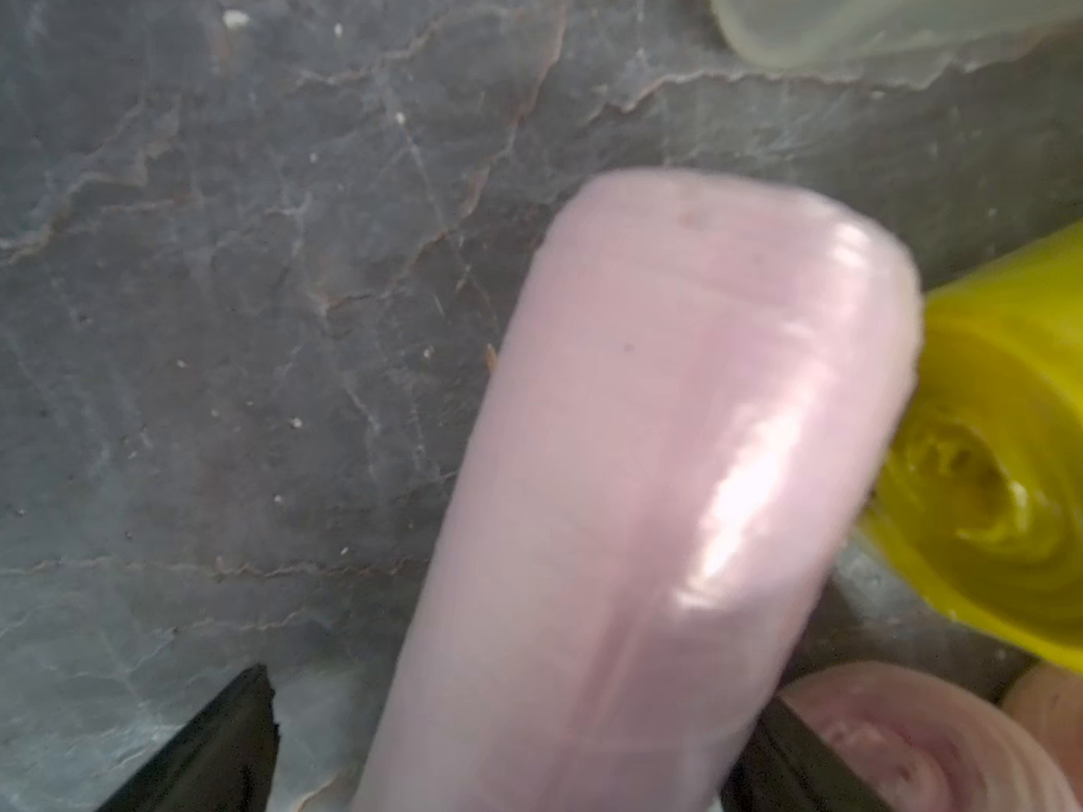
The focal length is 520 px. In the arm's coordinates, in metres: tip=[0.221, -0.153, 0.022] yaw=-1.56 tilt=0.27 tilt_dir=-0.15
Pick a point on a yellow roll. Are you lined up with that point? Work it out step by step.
Yellow roll: at (1046, 510)
Going straight down, the gripper lands at: (483, 657)
Gap right in the image ≈ 0.068 m
Gap up in the image ≈ 0.043 m
Image right, in the arm's axes = (cos(yaw), sin(yaw)) = (cos(-1.56), sin(-1.56)) = (0.011, -1.000)
Image up, in the arm's axes = (-sin(yaw), cos(yaw)) = (1.000, 0.011)
Move = gap right × image right + gap up × image up = 0.068 × (0.011, -1.000) + 0.043 × (1.000, 0.011) = (0.044, -0.068) m
New position = tip + move = (0.221, -0.153) + (0.044, -0.068) = (0.265, -0.221) m
Distance to move = √(0.044² + (-0.068)²) = 0.081 m
Lined up (within 0.02 m)? 0.081 ≥ 0.02, so no
